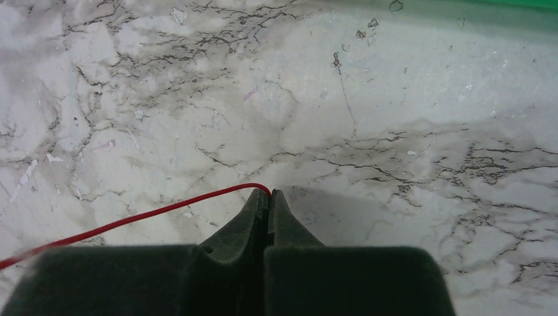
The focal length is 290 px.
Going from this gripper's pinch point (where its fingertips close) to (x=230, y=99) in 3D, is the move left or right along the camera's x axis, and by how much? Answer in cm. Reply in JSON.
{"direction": "left", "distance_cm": 2.4}

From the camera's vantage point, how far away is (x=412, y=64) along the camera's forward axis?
133 millimetres

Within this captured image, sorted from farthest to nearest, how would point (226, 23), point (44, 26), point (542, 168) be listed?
point (44, 26) > point (226, 23) > point (542, 168)

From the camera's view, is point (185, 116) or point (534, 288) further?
point (185, 116)

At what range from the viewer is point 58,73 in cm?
20.9

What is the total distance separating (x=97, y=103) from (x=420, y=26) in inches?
8.19

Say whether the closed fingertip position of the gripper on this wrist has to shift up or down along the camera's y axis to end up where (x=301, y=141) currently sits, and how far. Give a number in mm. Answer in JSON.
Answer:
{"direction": "up", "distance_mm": 29}

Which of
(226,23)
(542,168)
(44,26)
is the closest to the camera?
(542,168)

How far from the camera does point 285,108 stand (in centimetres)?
15.6

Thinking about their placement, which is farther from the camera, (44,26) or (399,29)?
(44,26)

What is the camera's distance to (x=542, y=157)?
0.122 m

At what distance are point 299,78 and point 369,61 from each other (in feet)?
0.118

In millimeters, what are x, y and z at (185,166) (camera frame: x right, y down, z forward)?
(-62, 4, 184)

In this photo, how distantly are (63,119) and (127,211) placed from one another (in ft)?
0.285

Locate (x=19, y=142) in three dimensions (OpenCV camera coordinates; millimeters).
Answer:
(-218, -15, 235)

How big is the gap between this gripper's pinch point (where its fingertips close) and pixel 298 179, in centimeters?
2.0

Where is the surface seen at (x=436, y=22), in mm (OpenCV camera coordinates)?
(70, -62, 127)

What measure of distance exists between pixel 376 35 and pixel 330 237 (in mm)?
107

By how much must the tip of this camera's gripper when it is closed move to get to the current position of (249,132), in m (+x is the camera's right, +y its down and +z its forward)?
(-0.013, -0.035, 0.016)

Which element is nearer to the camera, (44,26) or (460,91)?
(460,91)

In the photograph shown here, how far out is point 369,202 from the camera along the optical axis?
0.149 metres

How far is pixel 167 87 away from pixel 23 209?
0.629 ft

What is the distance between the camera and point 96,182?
213mm

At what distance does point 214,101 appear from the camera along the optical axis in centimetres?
17.0

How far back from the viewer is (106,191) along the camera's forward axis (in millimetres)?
211

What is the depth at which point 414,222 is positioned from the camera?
0.143 m

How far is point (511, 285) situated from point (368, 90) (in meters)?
0.115
